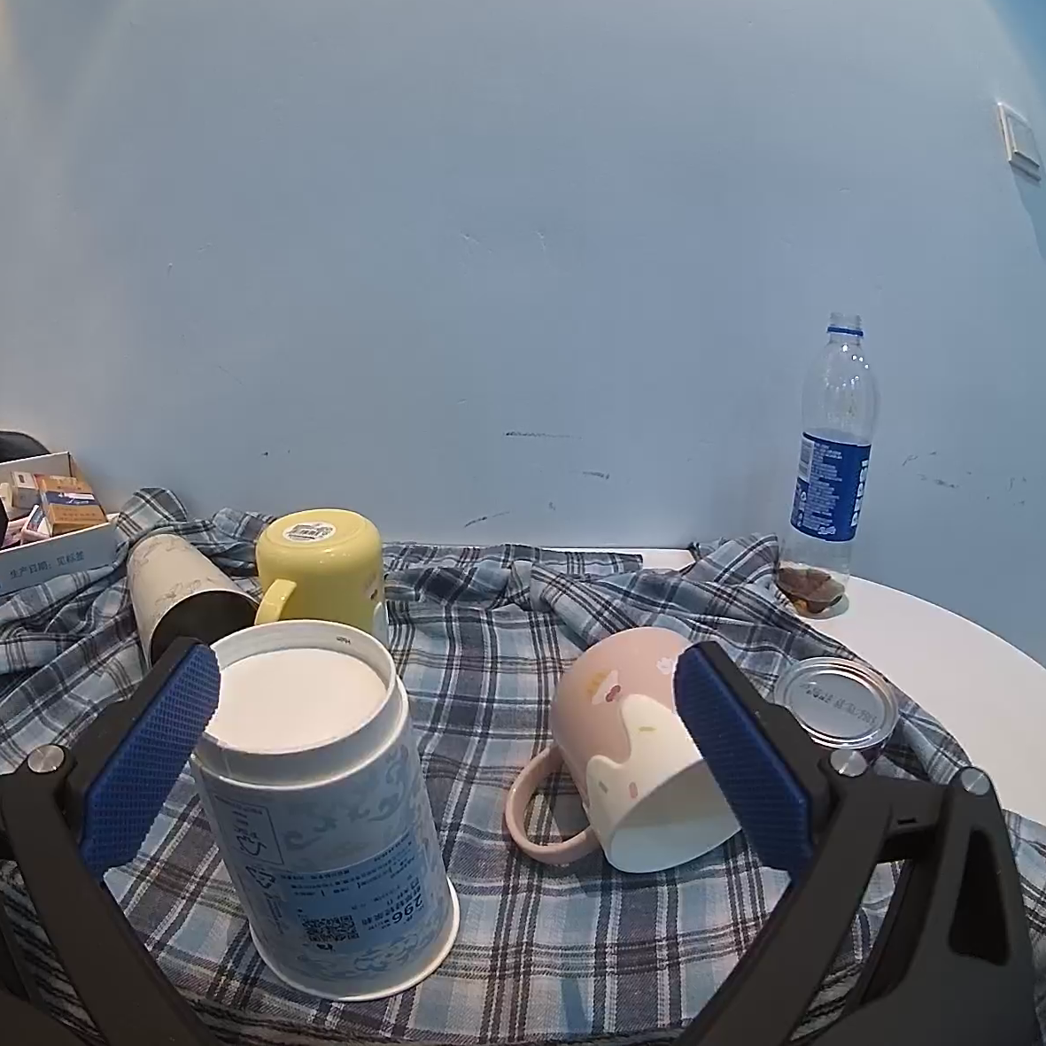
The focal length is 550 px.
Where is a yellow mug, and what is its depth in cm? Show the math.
Location: (319, 560)
Edge pixels: (258, 574), (382, 576)
Size in pixels = √((382 - 258)² + (576 - 574)²) = 124 px
Physical size ≈ 7.8 cm
Depth = focal length × physical size / size in pixels = 550 × 7.8 / 124 = 34.6 cm
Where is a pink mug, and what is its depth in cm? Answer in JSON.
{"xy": [654, 803], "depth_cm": 16.1}
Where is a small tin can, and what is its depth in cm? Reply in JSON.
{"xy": [840, 700], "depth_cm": 18.0}
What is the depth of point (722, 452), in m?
0.472
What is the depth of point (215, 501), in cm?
55.1
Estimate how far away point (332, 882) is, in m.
0.115
